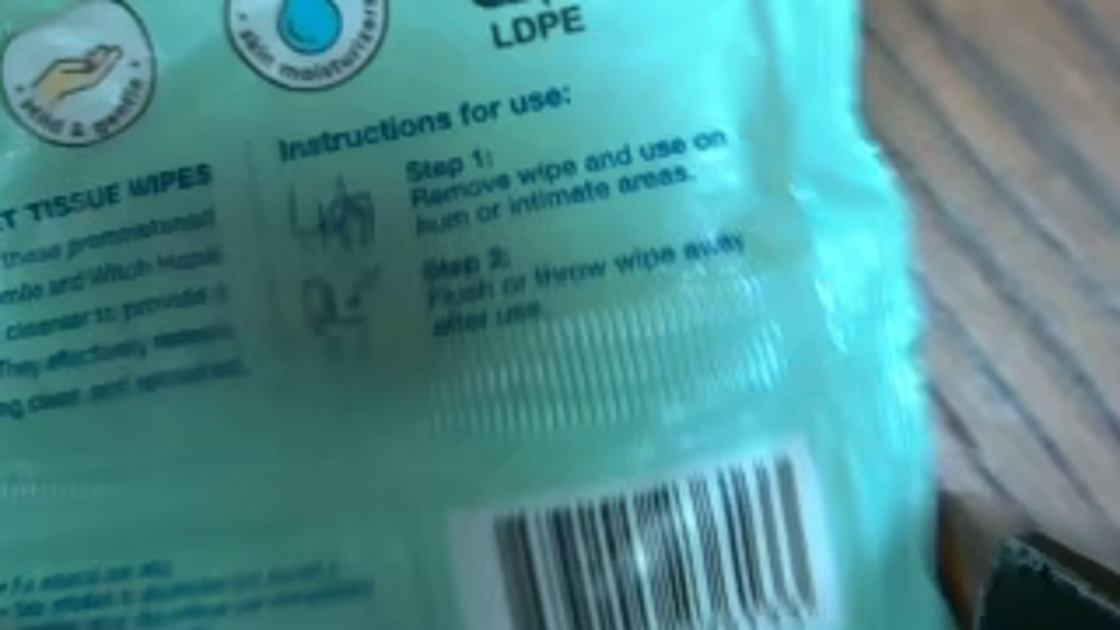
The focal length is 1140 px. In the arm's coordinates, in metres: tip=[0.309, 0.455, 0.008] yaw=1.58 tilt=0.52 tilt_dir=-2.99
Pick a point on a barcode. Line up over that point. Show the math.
Barcode: at (673, 579)
Where the gripper would land: (418, 590)
Gap right in the image ≈ 0.022 m
Gap up in the image ≈ 0.001 m
Image right, in the arm's axes = (cos(yaw), sin(yaw)) = (cos(1.58), sin(1.58)) = (-0.009, 1.000)
Image up, in the arm's axes = (-sin(yaw), cos(yaw)) = (-1.000, -0.009)
Move = gap right × image right + gap up × image up = 0.022 × (-0.009, 1.000) + 0.001 × (-1.000, -0.009) = (-0.001, 0.022) m
Target = tip + move = (0.309, 0.455) + (-0.001, 0.022) = (0.308, 0.477) m
Length of the move = √((-0.001)² + 0.022²) = 0.022 m
Lined up before the move (within 0.02 m)? 0.022 ≥ 0.02, so no
